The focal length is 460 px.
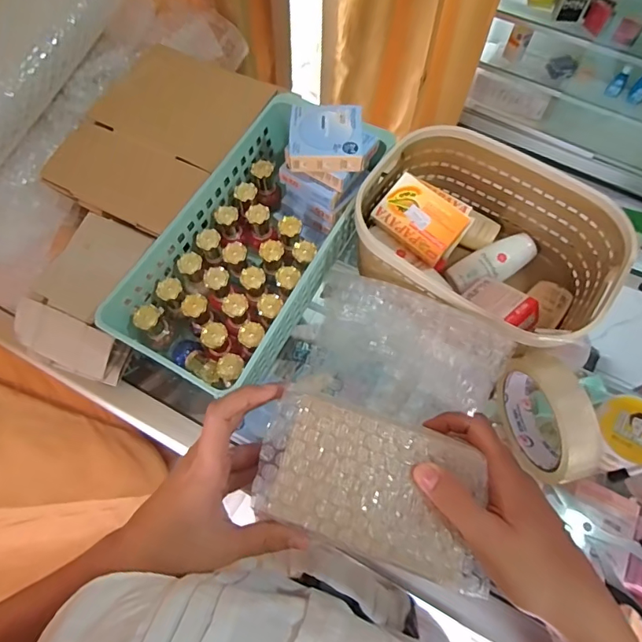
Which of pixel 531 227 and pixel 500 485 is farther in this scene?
pixel 531 227

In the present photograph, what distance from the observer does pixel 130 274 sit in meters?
0.383

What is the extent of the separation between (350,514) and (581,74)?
1796 mm

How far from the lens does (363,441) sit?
31.9 centimetres

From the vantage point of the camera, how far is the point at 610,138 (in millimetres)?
1702

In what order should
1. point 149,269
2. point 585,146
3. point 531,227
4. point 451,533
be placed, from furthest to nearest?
point 585,146
point 531,227
point 149,269
point 451,533

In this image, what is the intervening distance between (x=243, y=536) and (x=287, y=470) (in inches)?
2.21

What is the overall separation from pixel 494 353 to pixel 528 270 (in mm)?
201

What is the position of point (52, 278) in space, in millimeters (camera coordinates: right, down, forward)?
(-251, -40, 420)

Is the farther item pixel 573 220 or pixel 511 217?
pixel 511 217

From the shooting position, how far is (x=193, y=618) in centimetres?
25.0

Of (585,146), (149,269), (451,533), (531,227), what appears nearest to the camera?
(451,533)

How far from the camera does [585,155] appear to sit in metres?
1.688

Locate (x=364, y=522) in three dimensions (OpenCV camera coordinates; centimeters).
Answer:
(2.8, 13.0, 30.4)

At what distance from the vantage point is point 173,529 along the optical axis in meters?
0.310

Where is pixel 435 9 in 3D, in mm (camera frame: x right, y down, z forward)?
(256, -698, 996)

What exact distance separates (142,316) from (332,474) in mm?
213

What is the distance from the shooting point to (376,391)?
42.2 cm

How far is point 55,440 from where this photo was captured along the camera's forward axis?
0.801m

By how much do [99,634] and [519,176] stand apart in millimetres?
460

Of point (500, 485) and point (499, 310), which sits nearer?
point (500, 485)

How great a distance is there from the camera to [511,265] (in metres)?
0.456

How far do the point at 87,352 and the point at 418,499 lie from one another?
305mm
